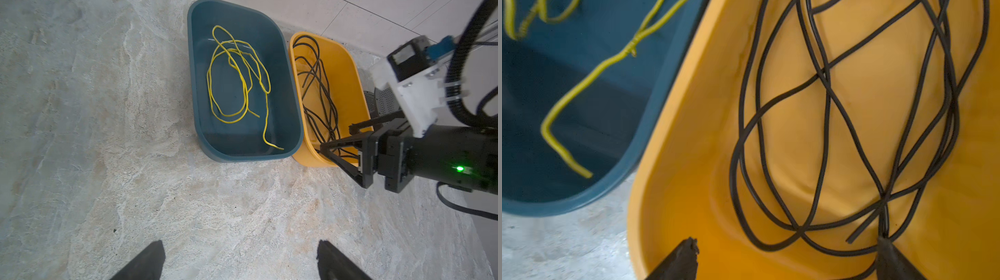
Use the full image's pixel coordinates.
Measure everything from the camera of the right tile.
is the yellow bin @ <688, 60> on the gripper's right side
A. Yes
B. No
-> B.
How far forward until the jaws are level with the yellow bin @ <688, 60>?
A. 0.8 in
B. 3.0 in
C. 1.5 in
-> C.
